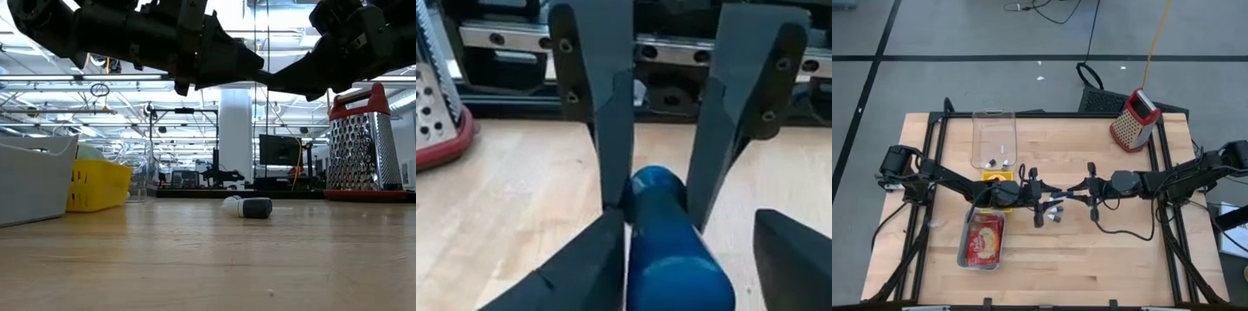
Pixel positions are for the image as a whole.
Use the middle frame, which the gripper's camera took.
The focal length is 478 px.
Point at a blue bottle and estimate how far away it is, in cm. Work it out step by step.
Pixel: (675, 279)
Endpoints: (629, 261), (716, 261)
Size in the image = 716 - 629 = 87 px
Physical size ≈ 1.6 cm
Depth = focal length · physical size / size in the image = 478 · 1.6 / 87 = 8.8 cm
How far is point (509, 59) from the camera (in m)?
0.208
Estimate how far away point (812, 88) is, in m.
0.195
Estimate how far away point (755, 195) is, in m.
0.395
